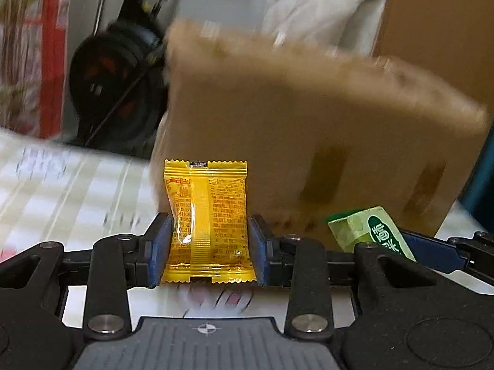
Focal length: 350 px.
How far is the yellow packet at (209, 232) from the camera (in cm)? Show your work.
Real span ≈ 4.7 cm
Edges: (209, 277), (210, 161)
Span in pixels = sqrt((210 - 209)^2 + (277 - 161)^2) = 116 px
Depth = focal length * real span / span in pixels = 350 * 4.7 / 116 = 14.2 cm
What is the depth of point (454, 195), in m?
0.27
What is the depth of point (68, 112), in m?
1.47
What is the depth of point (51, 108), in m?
1.07
